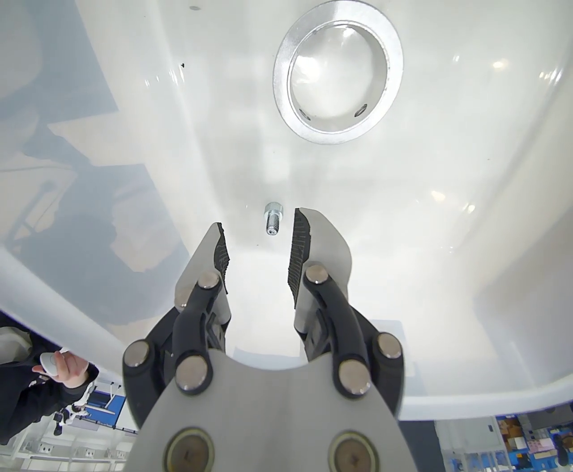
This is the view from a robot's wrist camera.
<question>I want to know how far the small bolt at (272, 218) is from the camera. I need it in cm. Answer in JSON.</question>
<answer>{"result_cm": 13.6}</answer>
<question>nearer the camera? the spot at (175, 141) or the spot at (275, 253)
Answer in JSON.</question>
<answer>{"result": "spot at (175, 141)"}</answer>
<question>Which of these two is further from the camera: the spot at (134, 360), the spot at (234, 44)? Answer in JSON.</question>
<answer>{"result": "spot at (234, 44)"}</answer>
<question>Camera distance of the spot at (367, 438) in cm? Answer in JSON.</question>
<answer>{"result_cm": 4.5}</answer>
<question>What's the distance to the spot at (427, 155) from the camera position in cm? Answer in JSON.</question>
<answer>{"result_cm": 10.8}</answer>
